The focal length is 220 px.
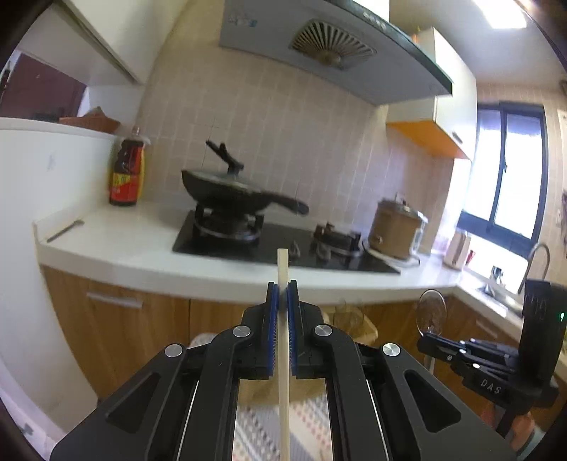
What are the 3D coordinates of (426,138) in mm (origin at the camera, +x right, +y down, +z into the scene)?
(838, -563, 983)

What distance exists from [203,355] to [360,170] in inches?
46.34

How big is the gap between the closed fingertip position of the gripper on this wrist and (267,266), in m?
0.373

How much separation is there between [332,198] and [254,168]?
420 millimetres

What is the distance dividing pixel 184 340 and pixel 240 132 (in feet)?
2.646

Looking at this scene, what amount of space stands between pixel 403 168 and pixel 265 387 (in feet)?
4.467

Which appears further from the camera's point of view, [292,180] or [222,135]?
[292,180]

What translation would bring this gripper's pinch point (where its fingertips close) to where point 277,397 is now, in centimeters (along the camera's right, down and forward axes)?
(-0.8, 20.3, 12.5)

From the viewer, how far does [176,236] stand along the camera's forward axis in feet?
1.723

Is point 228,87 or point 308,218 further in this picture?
point 308,218

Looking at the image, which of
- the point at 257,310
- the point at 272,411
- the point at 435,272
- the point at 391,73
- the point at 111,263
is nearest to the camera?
the point at 257,310

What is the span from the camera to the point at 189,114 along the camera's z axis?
75.7 centimetres

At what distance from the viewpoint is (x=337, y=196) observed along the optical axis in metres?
1.090

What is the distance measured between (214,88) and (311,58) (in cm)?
43.9

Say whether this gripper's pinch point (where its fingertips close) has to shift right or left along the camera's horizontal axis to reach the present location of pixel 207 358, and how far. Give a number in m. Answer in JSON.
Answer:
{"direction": "left", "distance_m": 0.025}

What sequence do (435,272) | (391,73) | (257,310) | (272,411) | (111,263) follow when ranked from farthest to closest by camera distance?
1. (435,272)
2. (391,73)
3. (111,263)
4. (272,411)
5. (257,310)

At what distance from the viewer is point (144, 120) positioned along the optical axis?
0.698 m

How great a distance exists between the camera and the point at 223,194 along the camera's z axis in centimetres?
54.1

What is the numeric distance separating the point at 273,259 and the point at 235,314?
170 millimetres

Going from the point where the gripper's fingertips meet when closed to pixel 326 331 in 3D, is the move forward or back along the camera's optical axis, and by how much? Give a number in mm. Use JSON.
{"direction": "back", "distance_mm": 52}

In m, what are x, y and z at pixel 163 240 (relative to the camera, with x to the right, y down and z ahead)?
(-0.291, 0.013, 0.477)

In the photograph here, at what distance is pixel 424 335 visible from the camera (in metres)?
0.163

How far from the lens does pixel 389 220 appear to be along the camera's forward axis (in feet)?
2.959

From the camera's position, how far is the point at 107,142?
1.667ft

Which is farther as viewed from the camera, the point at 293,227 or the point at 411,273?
the point at 293,227

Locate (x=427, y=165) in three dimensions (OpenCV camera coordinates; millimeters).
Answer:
(1009, -482, 1228)

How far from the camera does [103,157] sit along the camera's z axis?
51.5cm
